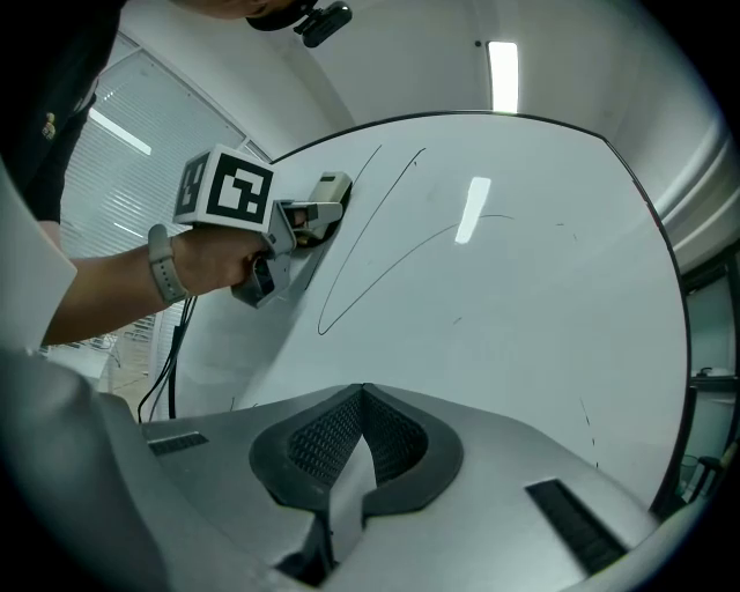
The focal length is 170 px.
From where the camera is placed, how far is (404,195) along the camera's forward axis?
0.22 metres

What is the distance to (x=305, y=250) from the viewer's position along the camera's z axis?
10.23 inches

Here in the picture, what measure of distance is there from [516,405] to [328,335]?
0.21 metres

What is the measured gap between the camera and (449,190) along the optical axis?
202mm

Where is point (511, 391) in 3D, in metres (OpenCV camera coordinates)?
(0.130, 0.089, 0.122)

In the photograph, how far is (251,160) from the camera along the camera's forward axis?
0.11 m

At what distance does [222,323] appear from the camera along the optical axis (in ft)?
0.99

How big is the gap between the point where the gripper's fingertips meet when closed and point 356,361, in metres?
0.08

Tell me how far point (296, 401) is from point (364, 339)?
0.383 feet

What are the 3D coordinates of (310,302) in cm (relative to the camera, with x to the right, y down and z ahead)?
(-8.0, 1.1, 22.8)

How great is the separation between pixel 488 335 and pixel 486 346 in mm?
10

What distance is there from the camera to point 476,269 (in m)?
0.17

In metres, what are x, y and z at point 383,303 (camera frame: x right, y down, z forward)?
(0.015, 0.010, 0.192)

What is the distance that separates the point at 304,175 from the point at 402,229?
0.30 meters

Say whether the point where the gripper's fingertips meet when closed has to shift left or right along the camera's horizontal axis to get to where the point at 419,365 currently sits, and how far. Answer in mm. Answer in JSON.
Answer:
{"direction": "right", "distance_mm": 55}

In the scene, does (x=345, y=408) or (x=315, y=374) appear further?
(x=315, y=374)

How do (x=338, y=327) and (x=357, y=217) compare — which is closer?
(x=338, y=327)

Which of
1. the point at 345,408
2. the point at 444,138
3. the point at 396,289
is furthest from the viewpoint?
the point at 444,138

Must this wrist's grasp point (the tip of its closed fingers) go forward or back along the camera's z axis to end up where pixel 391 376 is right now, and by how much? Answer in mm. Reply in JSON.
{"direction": "forward", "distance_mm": 60}

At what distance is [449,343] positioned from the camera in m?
0.16

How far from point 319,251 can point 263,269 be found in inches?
3.51

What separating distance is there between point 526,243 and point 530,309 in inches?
2.93

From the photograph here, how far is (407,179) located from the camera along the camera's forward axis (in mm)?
231

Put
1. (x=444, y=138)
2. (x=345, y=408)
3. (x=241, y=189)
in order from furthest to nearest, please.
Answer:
(x=444, y=138) > (x=241, y=189) > (x=345, y=408)

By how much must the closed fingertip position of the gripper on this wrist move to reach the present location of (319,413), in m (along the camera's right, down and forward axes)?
(-0.015, 0.000, -0.040)

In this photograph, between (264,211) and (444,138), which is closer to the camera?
(264,211)

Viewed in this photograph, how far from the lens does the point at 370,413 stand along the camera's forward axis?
3.45 inches
